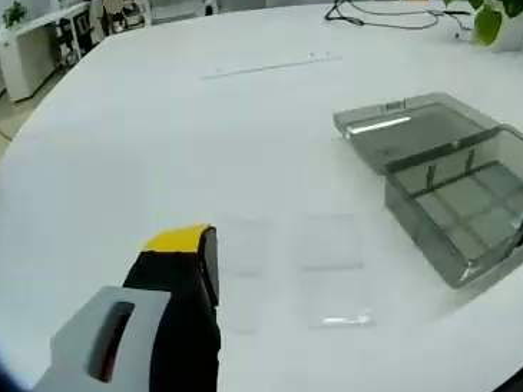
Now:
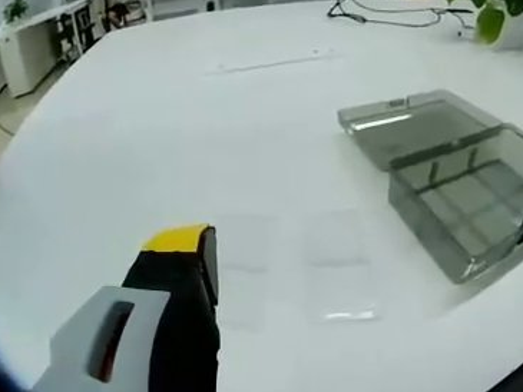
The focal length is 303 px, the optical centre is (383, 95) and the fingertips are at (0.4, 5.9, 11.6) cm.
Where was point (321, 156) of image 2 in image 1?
[317, 160]
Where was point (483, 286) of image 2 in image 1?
[481, 290]
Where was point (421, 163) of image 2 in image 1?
[418, 166]
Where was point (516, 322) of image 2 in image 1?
[514, 324]
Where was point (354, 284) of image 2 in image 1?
[349, 289]
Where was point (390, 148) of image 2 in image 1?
[387, 151]
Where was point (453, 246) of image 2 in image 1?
[450, 250]
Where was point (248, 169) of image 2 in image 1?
[243, 172]
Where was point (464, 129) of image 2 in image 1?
[462, 131]
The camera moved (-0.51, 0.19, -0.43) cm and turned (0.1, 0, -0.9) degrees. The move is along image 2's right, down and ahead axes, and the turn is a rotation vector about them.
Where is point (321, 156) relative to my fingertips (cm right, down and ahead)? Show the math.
In image 1: (317, 160)
Lens distortion: small
Corrected for the turn = (317, 160) rotated by (-0.1, 0, 0.9) degrees = (316, 160)
Parallax in x = 316 − 321 = -5 px, too small to triangulate
Depth ≈ 32.6 cm
Right of the camera ≈ -6.9 cm
Down from the camera ≈ 6.8 cm
From the fingertips = (right, down, depth) − fingertips = (-6.9, 6.8, 32.6) − (0.4, 5.9, 11.6) = (-7.3, 0.9, 21.0) cm
Would closing now pinch that exact spot? no
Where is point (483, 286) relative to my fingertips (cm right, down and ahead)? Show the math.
In image 1: (481, 290)
Lens distortion: too large to triangulate
Depth ≈ 19.3 cm
Right of the camera ≈ 7.8 cm
Down from the camera ≈ 15.0 cm
From the fingertips = (right, down, depth) − fingertips = (7.8, 15.0, 19.3) − (0.4, 5.9, 11.6) = (7.4, 9.1, 7.7) cm
Would closing now pinch that exact spot? no
